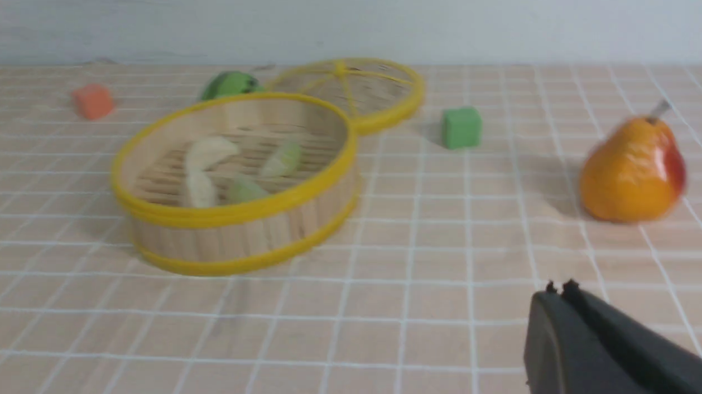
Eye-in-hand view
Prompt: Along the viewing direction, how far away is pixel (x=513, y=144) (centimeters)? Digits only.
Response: 55.3

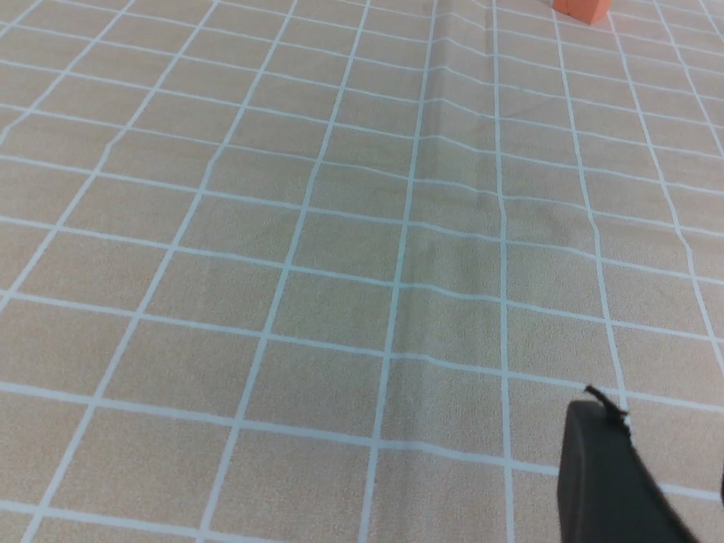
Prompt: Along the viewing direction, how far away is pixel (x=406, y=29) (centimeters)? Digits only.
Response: 47.6

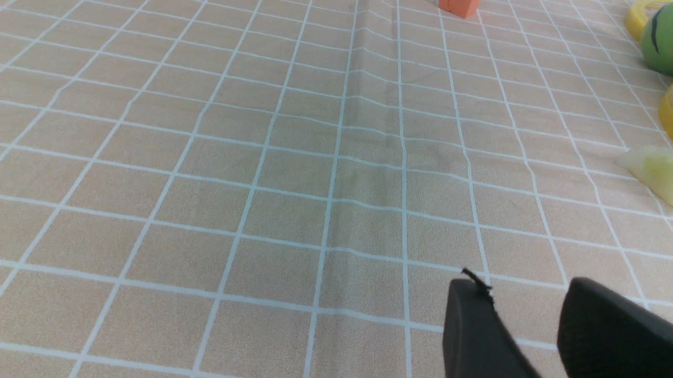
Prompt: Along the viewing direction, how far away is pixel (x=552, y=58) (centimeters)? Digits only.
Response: 50.3

